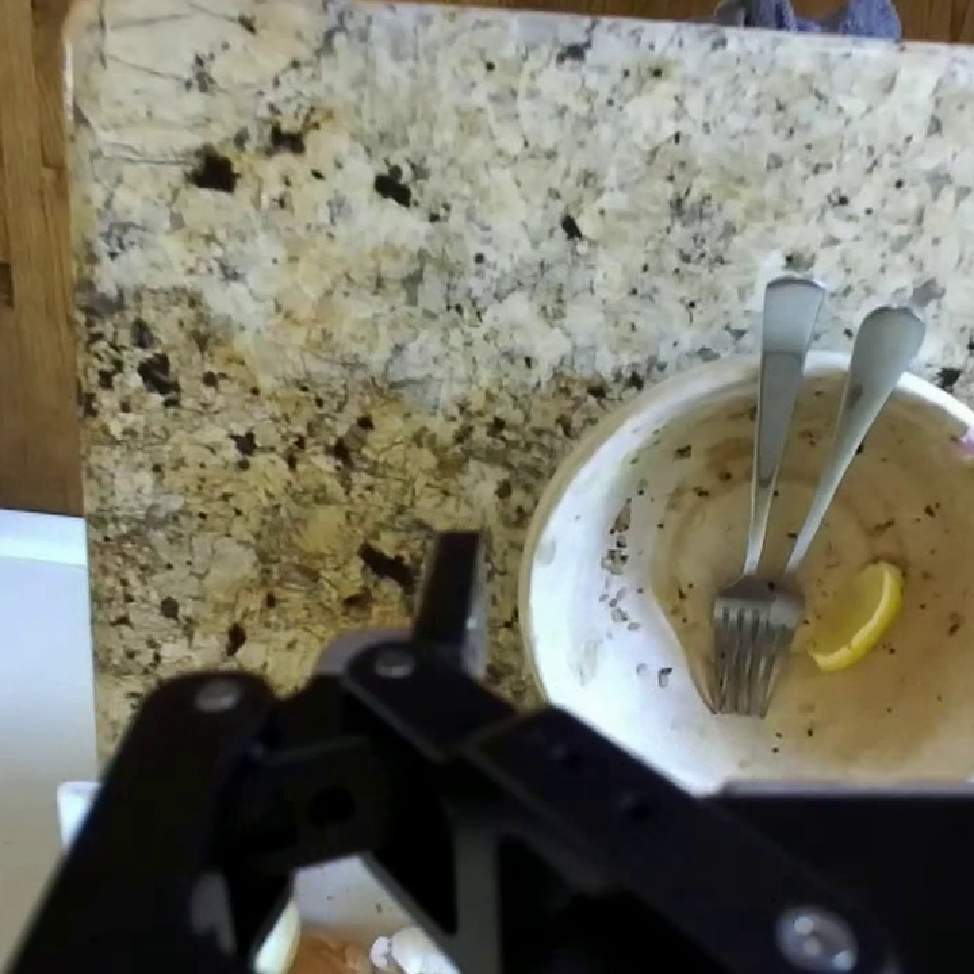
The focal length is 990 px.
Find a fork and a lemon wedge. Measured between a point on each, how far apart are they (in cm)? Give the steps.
Fork: pixel (755, 617), depth ≈ 43.8 cm
Lemon wedge: pixel (874, 597), depth ≈ 42.7 cm
Gap across the image ≈ 5.0 cm
Depth gap = 43.8 - 42.7 = 1.1 cm
Distance = √(gap across the image² + depth gap²) = √(5.0² + 1.1²) = 5.1 cm
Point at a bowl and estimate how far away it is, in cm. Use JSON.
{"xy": [917, 714], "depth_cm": 42.8}
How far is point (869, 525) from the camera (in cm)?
42.9
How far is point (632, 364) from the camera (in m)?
0.43
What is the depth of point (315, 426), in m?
0.45
